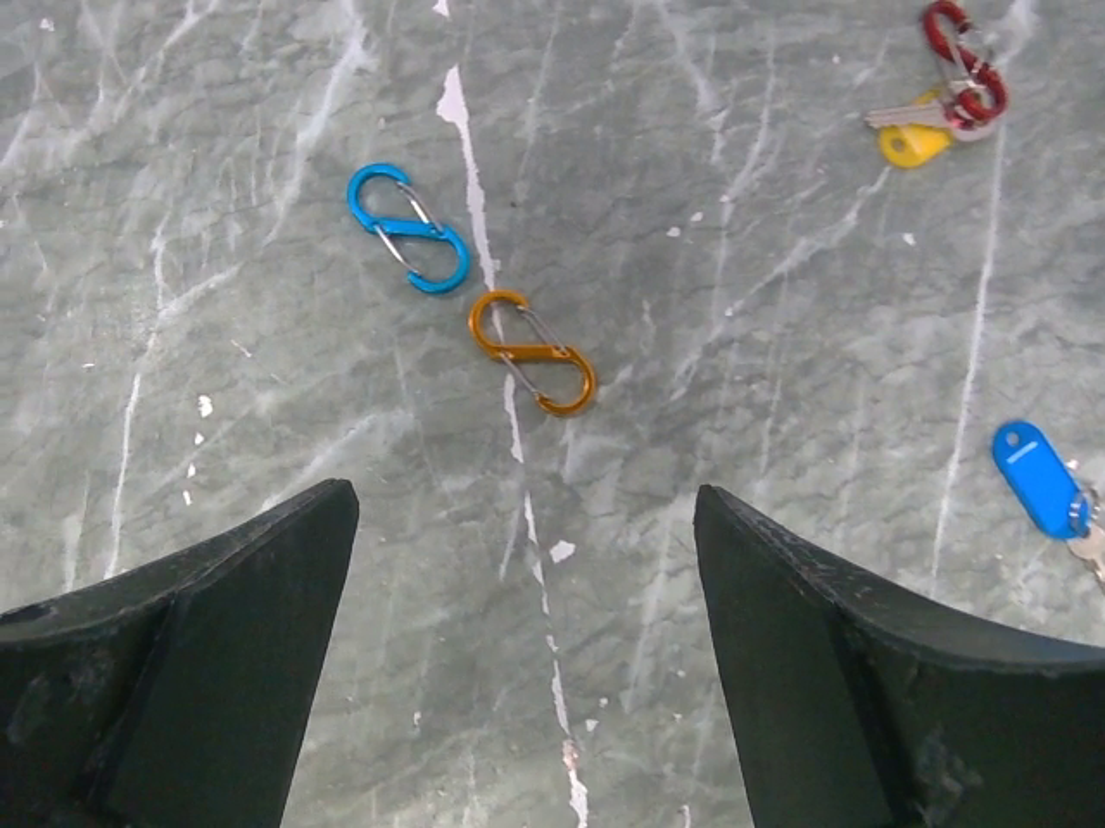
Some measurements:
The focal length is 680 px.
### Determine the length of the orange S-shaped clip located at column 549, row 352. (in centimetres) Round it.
Approximately 5 centimetres

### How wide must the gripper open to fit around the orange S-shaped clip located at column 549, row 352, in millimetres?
Approximately 19 millimetres

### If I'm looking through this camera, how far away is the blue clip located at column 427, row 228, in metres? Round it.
Approximately 0.23 metres

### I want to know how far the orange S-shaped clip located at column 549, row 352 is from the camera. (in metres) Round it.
Approximately 0.23 metres

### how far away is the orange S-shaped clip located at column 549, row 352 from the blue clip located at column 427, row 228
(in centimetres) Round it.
Approximately 6 centimetres

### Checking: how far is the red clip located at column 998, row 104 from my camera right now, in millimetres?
Approximately 260 millimetres

